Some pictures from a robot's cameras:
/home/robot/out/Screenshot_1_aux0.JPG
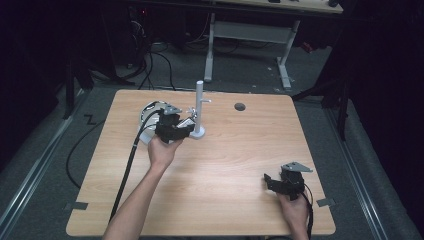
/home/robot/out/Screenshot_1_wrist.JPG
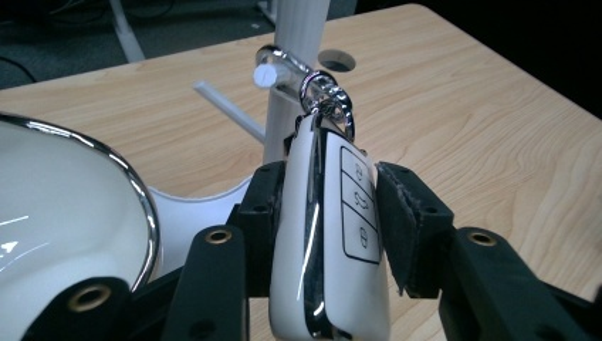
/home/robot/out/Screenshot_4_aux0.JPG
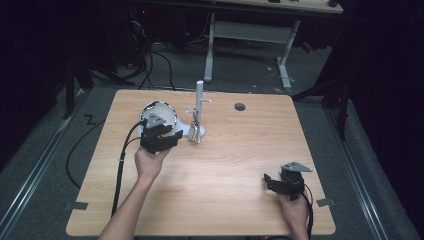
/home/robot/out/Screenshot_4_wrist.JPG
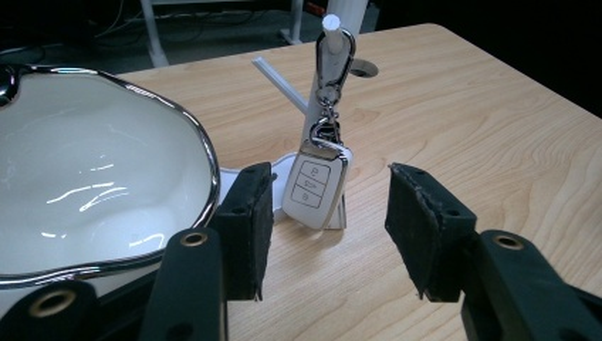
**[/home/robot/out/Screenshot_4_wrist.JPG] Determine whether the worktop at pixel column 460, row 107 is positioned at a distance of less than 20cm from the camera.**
nope

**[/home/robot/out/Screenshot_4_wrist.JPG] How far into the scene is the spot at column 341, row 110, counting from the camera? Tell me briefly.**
Looks like 36cm.

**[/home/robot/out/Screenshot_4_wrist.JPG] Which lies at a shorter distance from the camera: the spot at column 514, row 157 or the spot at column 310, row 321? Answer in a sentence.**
The nearer one is the spot at column 310, row 321.

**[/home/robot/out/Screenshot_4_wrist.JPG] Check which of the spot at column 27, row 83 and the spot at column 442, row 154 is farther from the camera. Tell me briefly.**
Probably the spot at column 442, row 154.

